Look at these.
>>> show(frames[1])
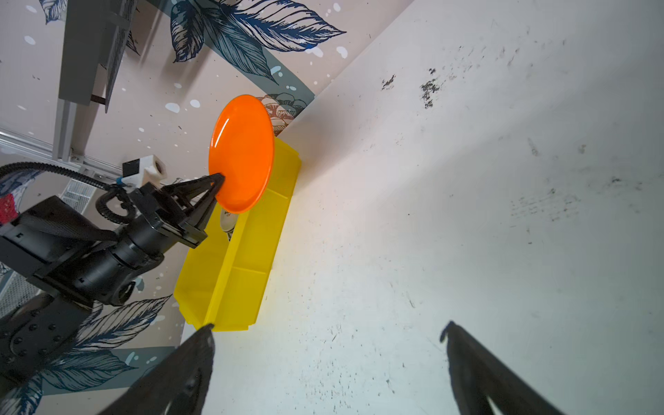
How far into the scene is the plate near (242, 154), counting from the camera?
34.0 centimetres
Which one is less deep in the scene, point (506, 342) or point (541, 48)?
Point (506, 342)
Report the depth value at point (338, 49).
51.5 centimetres
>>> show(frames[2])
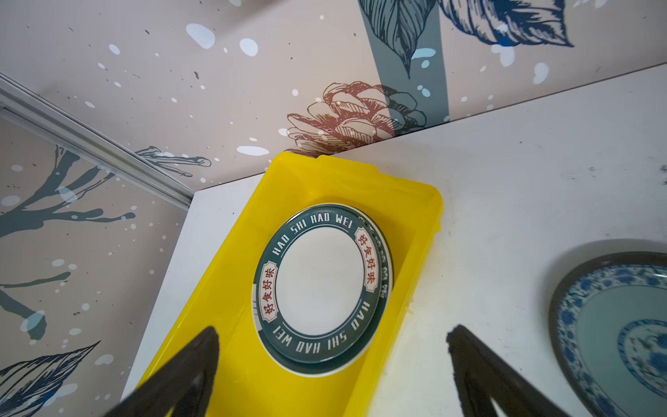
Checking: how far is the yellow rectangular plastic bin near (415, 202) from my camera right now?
24.1 centimetres
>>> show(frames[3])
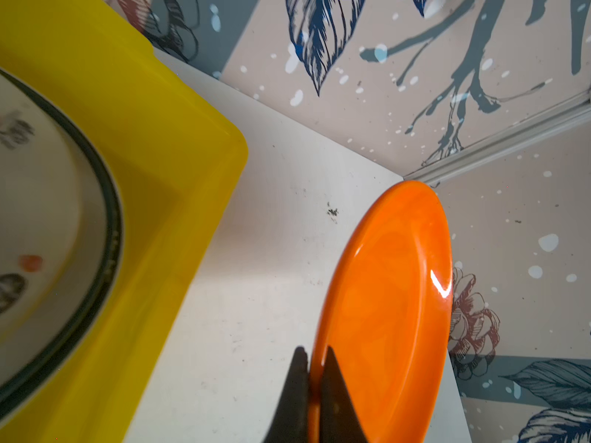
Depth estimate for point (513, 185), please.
52.7 centimetres
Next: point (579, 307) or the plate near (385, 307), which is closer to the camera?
The plate near (385, 307)
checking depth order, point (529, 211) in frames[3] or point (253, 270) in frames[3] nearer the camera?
Point (253, 270) in frames[3]
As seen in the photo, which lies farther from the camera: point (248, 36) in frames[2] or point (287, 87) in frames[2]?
Point (287, 87) in frames[2]
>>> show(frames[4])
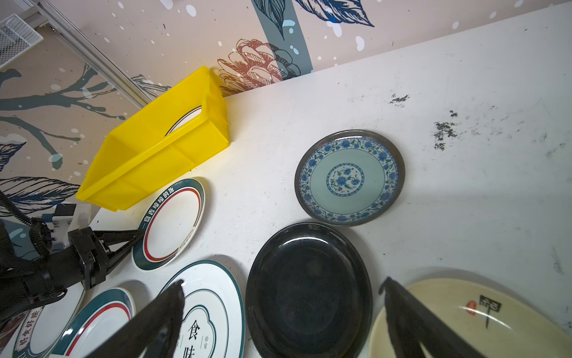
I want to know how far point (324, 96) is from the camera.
42.1 centimetres
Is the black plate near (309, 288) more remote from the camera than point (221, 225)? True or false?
False
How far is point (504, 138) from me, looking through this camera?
23.9 centimetres
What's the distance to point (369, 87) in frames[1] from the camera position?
44.2 centimetres
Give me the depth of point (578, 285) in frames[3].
43.7 centimetres
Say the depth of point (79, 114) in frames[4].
60.4 centimetres
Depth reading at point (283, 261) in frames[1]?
45.5 centimetres
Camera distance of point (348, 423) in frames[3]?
6.2 centimetres
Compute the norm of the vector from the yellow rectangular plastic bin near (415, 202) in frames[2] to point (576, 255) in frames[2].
16.8 centimetres
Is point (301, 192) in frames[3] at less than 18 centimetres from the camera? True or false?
False
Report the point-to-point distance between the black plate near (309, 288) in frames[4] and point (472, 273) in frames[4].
16.3 centimetres
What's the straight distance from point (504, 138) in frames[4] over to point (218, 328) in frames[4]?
42.0 centimetres
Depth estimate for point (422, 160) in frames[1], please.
31.1 centimetres
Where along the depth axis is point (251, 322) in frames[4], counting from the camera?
23.4 centimetres
